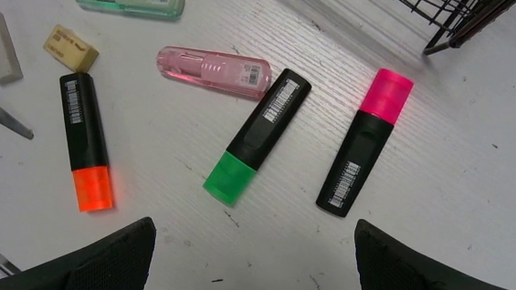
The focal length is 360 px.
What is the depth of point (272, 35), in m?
0.261
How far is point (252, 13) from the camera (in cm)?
26.2
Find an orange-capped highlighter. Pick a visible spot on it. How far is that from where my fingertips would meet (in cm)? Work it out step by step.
Where the fingertips would meet: at (253, 226), depth ≈ 14.9 cm
Orange-capped highlighter: at (87, 147), depth ≈ 26.7 cm
Forward = object depth − fingertip depth = 26.7 − 14.9 = 11.8 cm
Right of the fingertips ≈ -13.0 cm
Down from the fingertips ≈ -4.6 cm
Distance = √(forward² + right² + down²) = √(11.8² + (-13.0)² + (-4.6)²) = 18.1 cm
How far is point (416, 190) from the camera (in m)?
0.256
